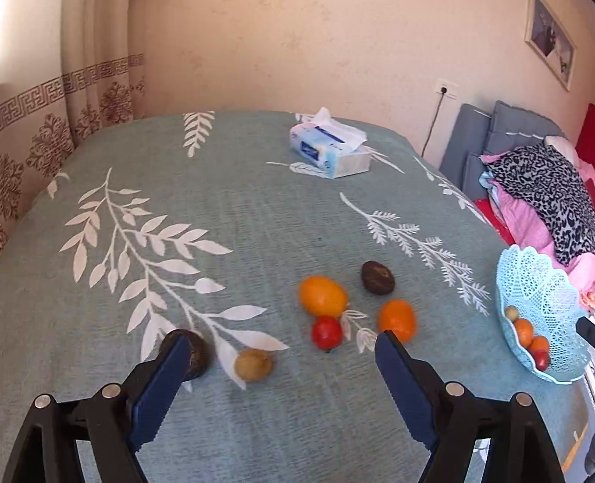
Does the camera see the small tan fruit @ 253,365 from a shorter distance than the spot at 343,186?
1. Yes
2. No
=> 1
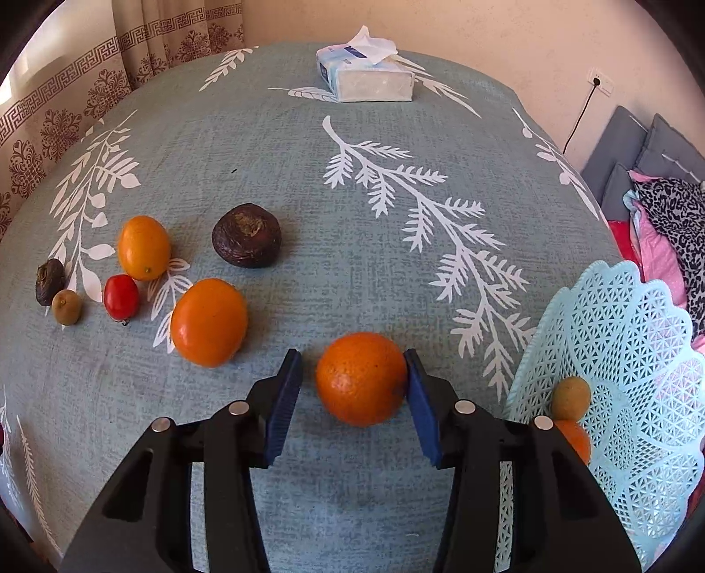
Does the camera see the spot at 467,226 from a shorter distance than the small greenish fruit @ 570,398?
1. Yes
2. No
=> 2
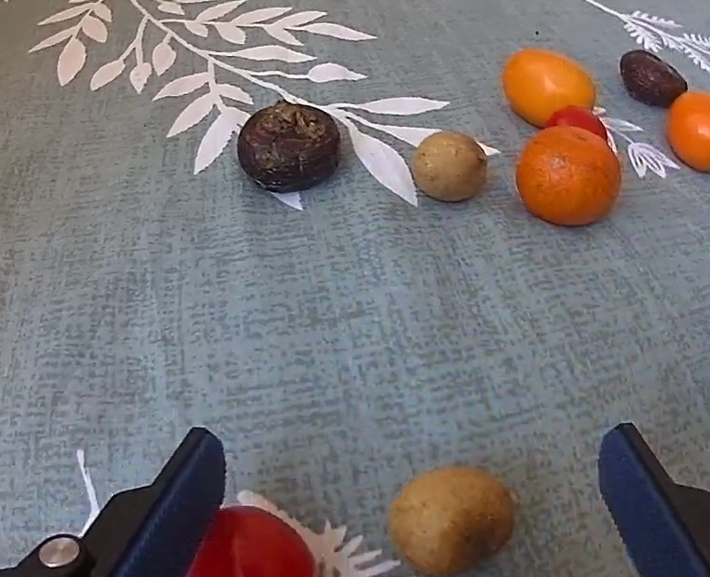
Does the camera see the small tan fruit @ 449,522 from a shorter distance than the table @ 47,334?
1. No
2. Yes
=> 2
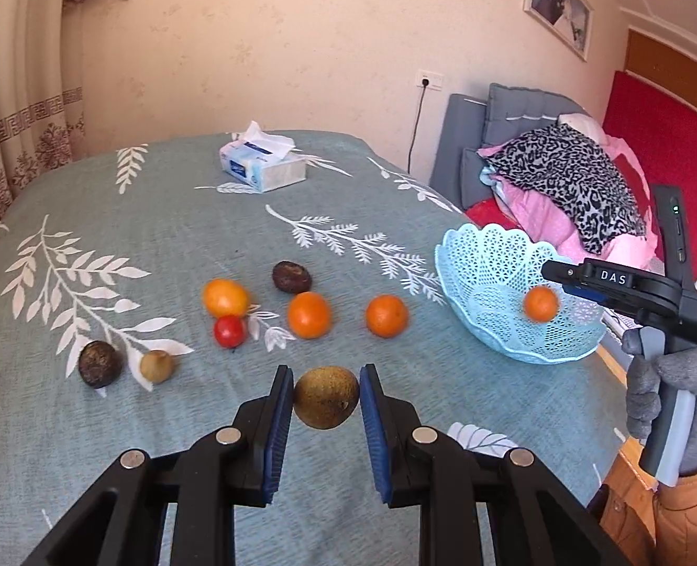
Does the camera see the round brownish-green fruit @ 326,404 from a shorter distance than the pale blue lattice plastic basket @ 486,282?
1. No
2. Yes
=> 2
